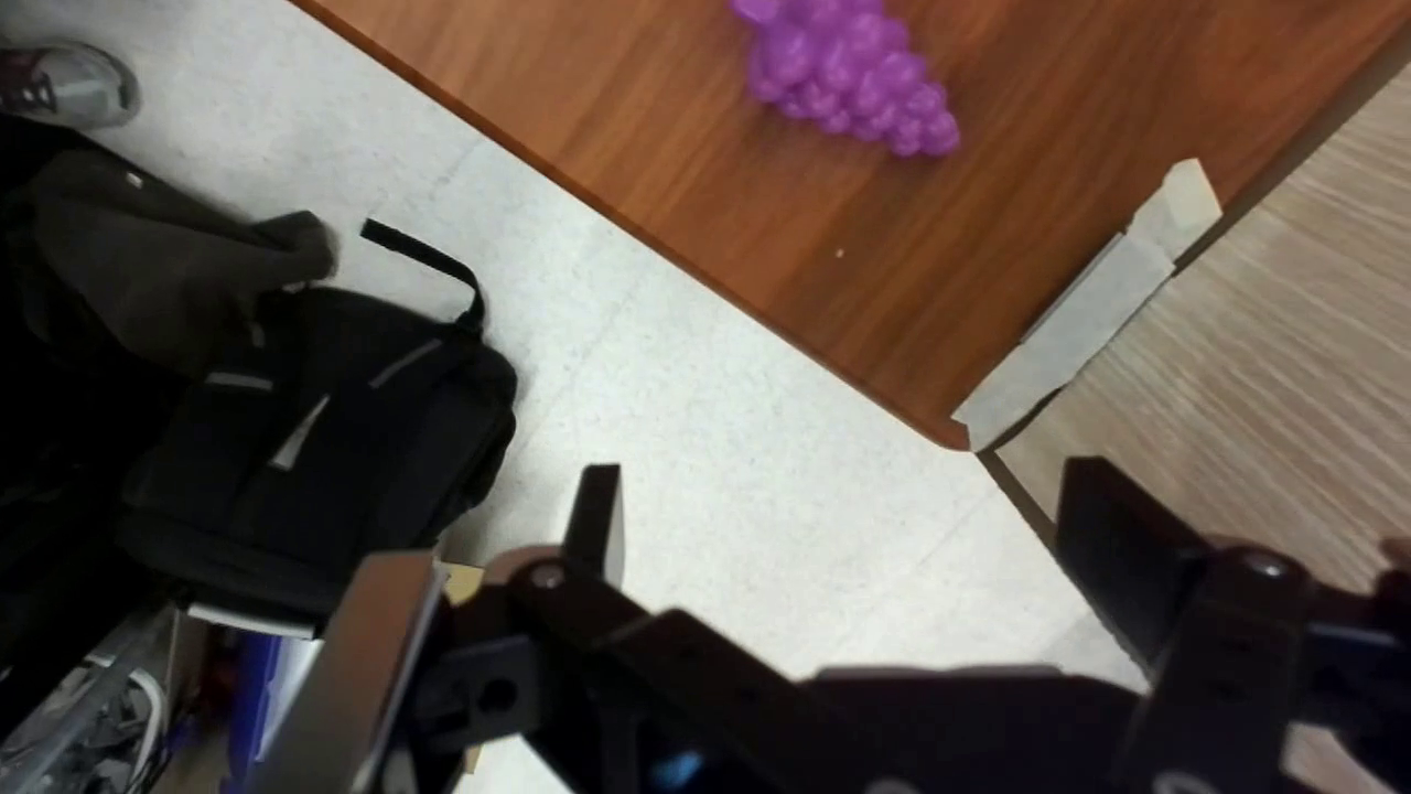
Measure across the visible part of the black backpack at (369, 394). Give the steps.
True size ~ 48.3 cm
Edge pixels: (218, 605), (462, 266)
Size in the image = sqrt((462 - 218)**2 + (605 - 266)**2) = 418 px
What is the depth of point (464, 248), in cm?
104.5
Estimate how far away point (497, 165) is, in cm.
101.0
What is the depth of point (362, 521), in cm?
80.8
